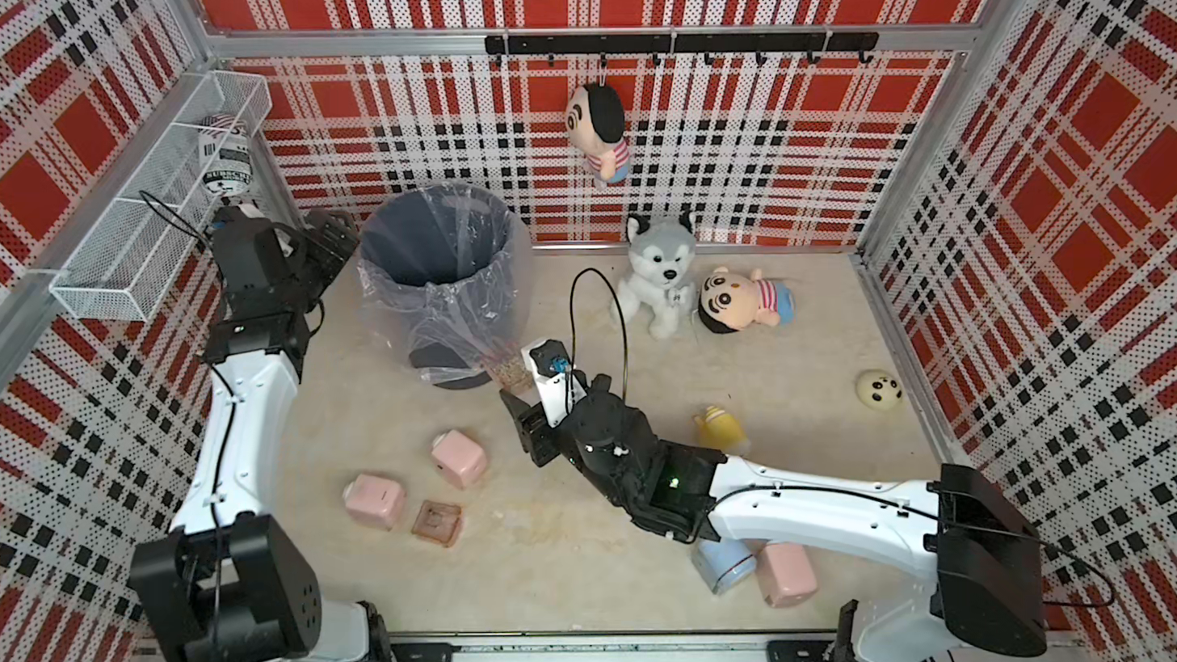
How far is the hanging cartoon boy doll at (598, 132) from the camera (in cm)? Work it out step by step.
Physical size: about 15.6 cm
Opposite edges: (590, 83), (606, 181)
Apparent size = sqrt((606 - 590)^2 + (181 - 83)^2) = 99 px
Focal length: about 590 px
Depth = focal length * physical size / apparent size = 590 * 15.6 / 99 = 93.0 cm
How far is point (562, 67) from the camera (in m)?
0.969
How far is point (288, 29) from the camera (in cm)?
91.2
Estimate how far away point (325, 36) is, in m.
0.909
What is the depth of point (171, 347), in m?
0.859
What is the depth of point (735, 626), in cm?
79.2
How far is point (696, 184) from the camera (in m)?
1.186
